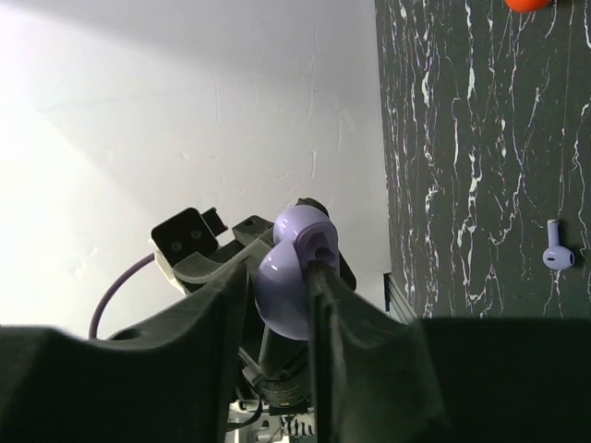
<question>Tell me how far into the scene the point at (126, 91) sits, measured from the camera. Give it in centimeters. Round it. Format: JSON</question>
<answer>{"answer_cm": 73}</answer>
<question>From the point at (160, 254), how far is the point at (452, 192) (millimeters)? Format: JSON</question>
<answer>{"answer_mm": 315}</answer>
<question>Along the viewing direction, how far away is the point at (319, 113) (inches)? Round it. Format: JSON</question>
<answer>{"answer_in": 29}</answer>
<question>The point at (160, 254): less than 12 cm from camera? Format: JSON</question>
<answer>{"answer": false}</answer>
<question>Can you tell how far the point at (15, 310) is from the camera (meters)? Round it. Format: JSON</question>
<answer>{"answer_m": 0.87}</answer>
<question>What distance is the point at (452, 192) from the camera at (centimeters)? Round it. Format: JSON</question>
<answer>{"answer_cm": 41}</answer>
